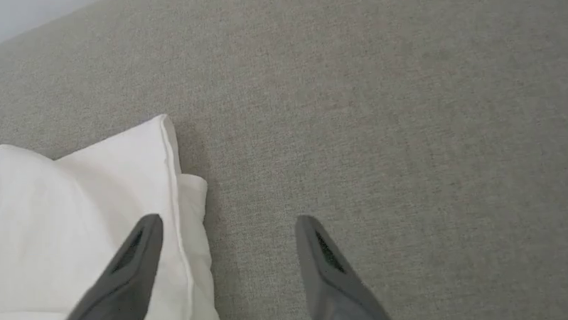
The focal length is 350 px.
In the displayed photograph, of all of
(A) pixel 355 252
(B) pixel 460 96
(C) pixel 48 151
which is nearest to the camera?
(A) pixel 355 252

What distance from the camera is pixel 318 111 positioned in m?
0.231

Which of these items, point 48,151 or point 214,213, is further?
point 48,151

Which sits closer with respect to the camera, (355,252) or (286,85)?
(355,252)

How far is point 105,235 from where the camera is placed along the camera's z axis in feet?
0.578

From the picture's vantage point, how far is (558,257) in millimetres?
176

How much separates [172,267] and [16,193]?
13.5 centimetres

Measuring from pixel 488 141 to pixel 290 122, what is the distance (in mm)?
109

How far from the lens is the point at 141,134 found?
22.3cm

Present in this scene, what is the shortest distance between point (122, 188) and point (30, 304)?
0.085 meters

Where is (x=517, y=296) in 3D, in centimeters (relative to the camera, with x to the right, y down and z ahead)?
(10.5, 6.2, 17.1)

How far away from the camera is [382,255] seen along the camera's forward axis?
18.5 centimetres

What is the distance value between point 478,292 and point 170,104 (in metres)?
0.222

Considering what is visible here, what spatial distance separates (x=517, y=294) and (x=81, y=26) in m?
0.426

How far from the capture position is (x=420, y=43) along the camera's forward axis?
0.247 m

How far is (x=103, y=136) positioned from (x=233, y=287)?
6.25 inches

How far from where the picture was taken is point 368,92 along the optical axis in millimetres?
232

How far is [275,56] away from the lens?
26.3cm

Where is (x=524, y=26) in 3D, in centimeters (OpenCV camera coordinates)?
(14.9, -8.3, 24.4)

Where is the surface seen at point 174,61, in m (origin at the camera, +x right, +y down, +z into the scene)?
(-0.091, -0.082, 0.283)

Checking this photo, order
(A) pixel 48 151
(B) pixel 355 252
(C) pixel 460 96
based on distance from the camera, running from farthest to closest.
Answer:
(A) pixel 48 151
(C) pixel 460 96
(B) pixel 355 252

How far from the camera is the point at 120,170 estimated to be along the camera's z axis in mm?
210

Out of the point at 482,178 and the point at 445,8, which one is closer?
the point at 482,178
